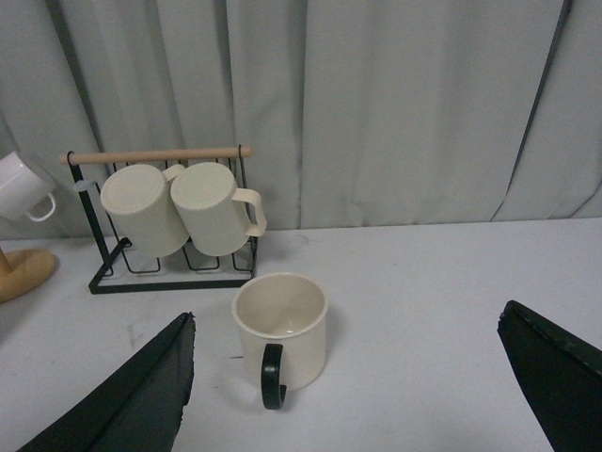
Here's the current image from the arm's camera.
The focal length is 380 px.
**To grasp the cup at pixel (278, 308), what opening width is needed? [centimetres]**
8.2 centimetres.

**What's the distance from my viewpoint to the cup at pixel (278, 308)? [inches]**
17.0 inches.

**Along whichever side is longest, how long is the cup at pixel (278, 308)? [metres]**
0.120 metres.

